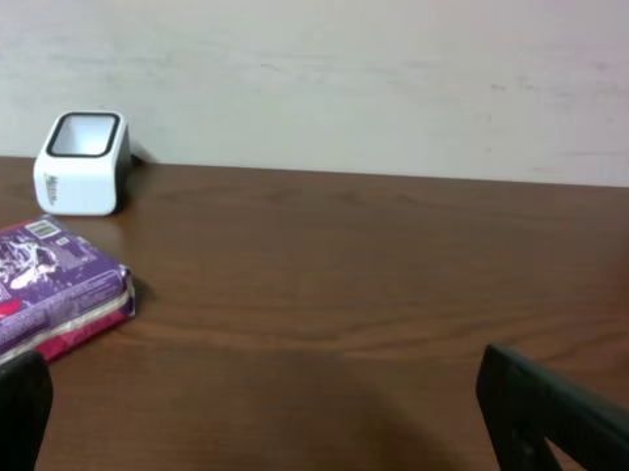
100 millimeters forward along the gripper axis — would that still leave it short of the printed barcode at <43, 229>? Answer yes or no.
yes
Would a move to the left bring the gripper in line with the printed barcode at <43, 229>? Answer yes or no.
yes
